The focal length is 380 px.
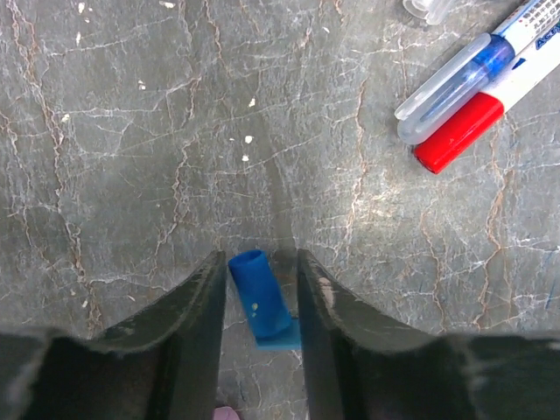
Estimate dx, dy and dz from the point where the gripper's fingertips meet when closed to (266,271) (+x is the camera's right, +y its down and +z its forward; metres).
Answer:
(0.003, 0.004, -0.009)

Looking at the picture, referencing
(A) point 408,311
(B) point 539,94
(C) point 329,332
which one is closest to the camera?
(C) point 329,332

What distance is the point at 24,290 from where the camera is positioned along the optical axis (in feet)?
0.53

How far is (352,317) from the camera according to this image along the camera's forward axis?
0.274 feet

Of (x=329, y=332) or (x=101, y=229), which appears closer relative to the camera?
(x=329, y=332)

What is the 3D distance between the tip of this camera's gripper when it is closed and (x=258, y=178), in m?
0.03

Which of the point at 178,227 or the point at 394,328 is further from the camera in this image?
the point at 178,227

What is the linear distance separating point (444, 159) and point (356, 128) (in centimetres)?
3.3

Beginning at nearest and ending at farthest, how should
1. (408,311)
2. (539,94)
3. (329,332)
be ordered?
(329,332) < (539,94) < (408,311)

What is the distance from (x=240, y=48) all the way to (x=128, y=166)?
63mm

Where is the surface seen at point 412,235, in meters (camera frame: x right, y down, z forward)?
(0.052, 0.010, 0.152)

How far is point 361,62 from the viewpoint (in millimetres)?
137

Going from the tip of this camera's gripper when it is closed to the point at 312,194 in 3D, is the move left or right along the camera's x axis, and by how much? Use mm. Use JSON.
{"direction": "right", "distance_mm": 20}

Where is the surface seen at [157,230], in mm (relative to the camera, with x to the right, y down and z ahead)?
(-50, 8, 153)

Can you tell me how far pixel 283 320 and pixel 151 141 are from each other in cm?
8.5

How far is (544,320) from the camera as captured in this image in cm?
15.9

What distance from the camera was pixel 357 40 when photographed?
136mm

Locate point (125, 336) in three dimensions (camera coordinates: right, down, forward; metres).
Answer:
(-0.029, 0.024, 0.070)

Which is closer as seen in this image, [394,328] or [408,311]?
[394,328]

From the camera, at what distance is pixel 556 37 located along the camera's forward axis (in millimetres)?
125

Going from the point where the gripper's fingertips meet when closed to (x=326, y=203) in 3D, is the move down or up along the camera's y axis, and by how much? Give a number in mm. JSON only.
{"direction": "up", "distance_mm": 22}

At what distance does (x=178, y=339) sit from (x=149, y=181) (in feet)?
0.31

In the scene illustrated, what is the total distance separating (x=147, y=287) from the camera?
0.16 m

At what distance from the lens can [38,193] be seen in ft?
0.49

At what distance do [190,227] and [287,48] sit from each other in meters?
0.08

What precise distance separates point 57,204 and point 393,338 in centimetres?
14.2

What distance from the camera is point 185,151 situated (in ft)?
0.48
